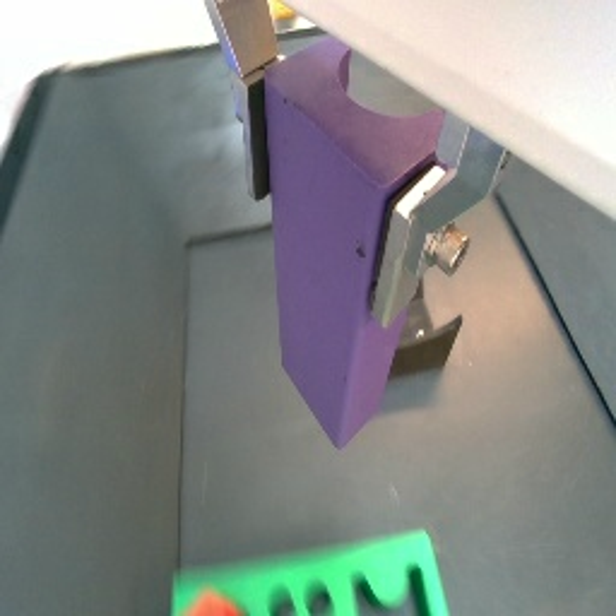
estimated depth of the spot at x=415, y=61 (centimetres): 7.5
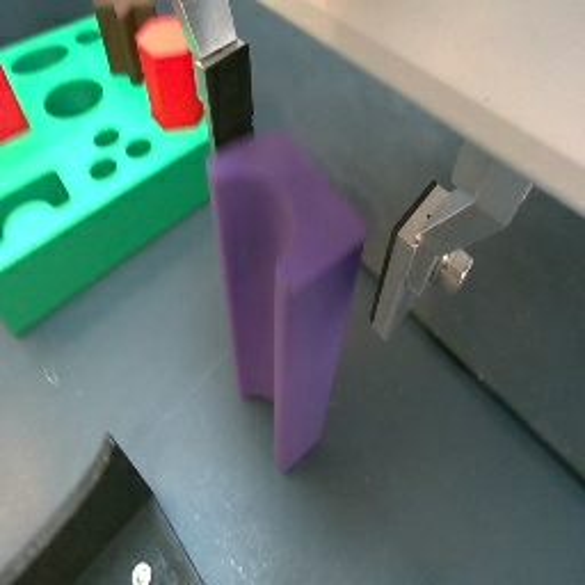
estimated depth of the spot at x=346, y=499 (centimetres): 22.7
